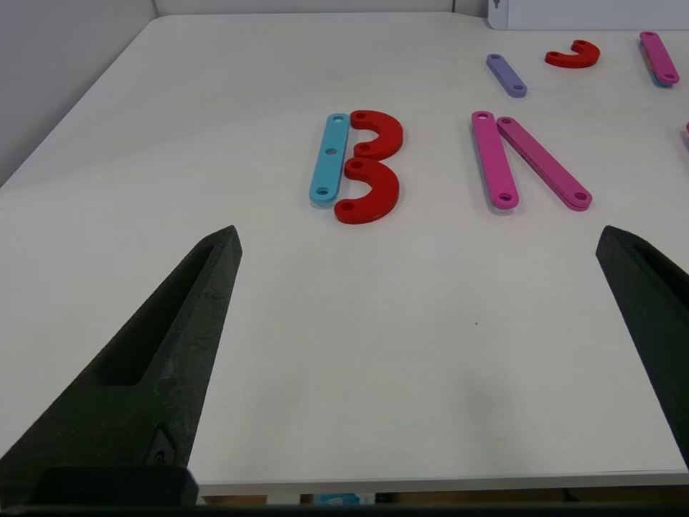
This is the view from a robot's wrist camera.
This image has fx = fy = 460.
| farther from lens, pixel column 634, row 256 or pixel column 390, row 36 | pixel column 390, row 36 |
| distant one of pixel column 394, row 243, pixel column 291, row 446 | pixel column 394, row 243 |
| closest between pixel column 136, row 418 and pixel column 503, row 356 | pixel column 136, row 418 |
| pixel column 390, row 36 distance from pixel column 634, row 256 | 50.3cm |
